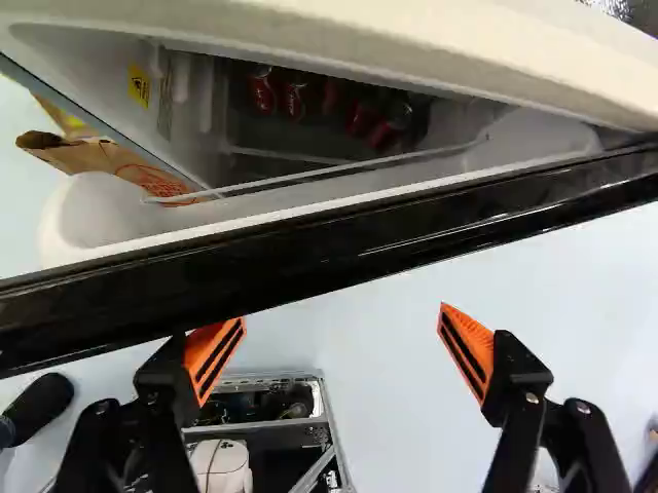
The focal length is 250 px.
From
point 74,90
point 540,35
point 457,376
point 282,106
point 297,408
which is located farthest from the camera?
point 457,376

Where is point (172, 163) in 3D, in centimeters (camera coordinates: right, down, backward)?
(-20.4, -11.5, -29.7)

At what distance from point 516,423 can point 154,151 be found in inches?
14.31

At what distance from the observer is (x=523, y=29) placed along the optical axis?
11.9 cm

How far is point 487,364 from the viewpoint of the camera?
0.121 m

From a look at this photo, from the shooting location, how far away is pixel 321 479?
1.509 ft

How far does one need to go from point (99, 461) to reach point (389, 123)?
492 mm

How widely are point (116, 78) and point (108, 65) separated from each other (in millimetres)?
13

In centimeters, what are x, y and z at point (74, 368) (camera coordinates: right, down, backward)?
(-87.2, 36.6, -77.5)

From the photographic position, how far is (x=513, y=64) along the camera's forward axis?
0.121 meters

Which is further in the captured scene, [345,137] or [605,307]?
[605,307]

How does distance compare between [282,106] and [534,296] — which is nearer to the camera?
[282,106]

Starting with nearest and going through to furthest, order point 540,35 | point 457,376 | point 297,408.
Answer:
point 540,35, point 297,408, point 457,376

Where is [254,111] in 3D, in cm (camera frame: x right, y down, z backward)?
(-15.3, -26.5, -44.0)

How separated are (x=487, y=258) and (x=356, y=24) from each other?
112.6 cm

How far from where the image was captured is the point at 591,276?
1146mm

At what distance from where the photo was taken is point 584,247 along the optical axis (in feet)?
3.709

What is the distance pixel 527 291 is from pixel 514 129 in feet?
3.521

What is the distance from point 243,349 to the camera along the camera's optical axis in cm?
87.0

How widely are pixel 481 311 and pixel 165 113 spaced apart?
3.873ft

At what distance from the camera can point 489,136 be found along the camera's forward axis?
0.309 meters

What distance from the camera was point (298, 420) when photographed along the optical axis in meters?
0.611

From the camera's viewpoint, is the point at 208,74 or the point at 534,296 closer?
the point at 208,74
